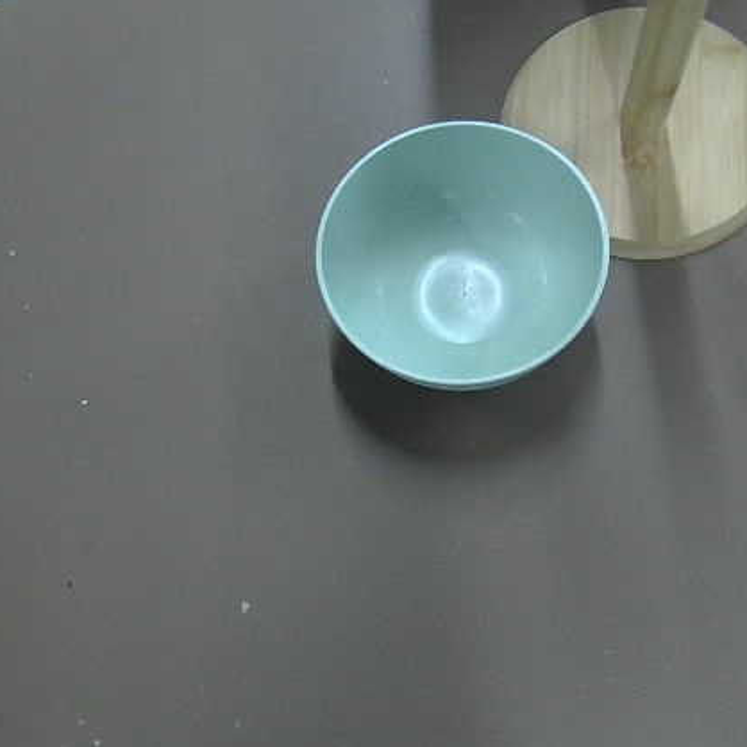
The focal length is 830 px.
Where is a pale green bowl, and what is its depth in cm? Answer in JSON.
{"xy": [463, 242], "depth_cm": 42.5}
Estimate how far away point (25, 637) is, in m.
0.399
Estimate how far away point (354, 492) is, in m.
0.406
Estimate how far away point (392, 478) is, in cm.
40.6
